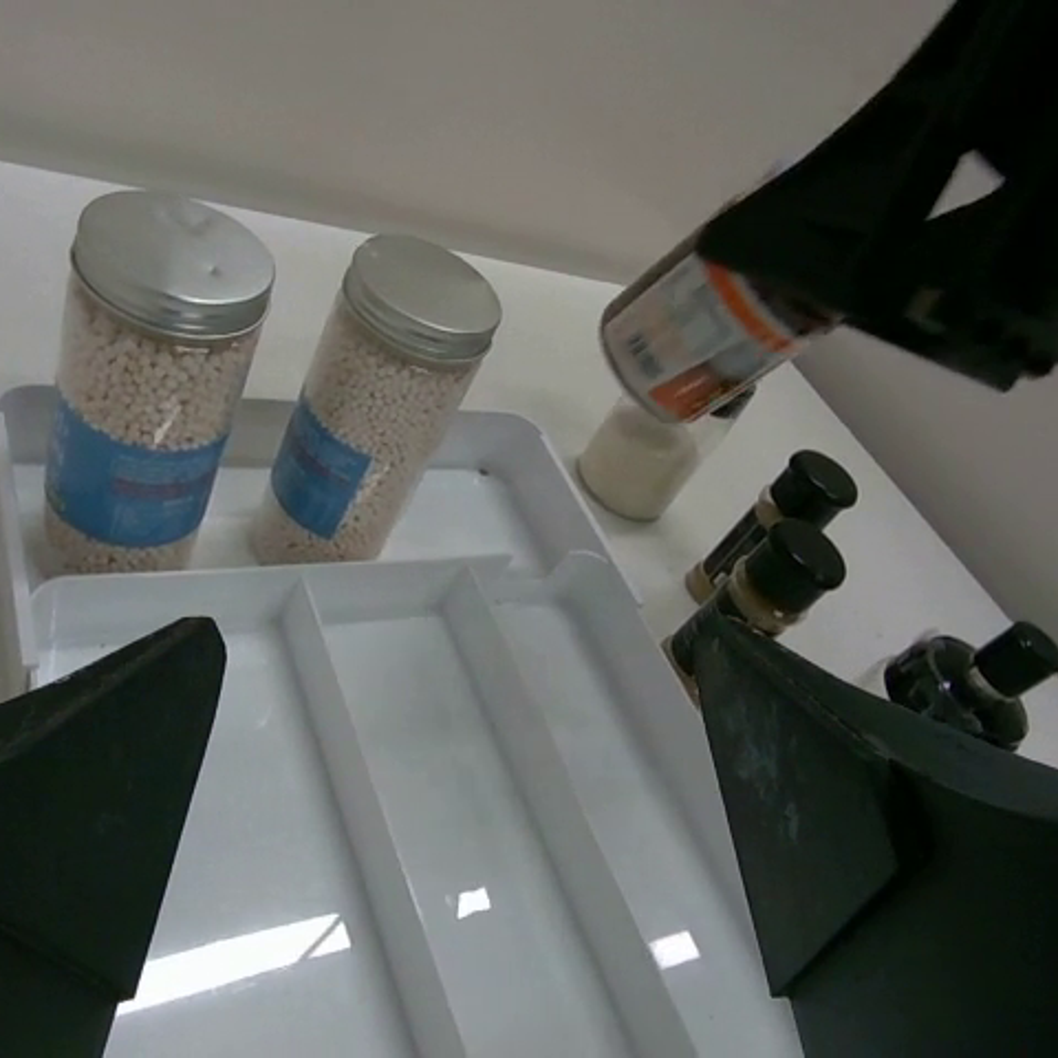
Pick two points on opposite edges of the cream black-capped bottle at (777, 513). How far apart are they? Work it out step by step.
Actual size ≈ 11.1 cm
Edge pixels: (685, 583), (840, 467)
Apparent size = √((840 - 685)² + (583 - 467)²) = 194 px
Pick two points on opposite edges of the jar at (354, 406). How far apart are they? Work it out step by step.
Actual size ≈ 5.5 cm
Edge pixels: (304, 386), (439, 441)
Apparent size = √((439 - 304)² + (441 - 386)²) = 146 px
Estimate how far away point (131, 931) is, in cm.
11.3
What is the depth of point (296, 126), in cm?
59.0
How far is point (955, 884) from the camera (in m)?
0.066
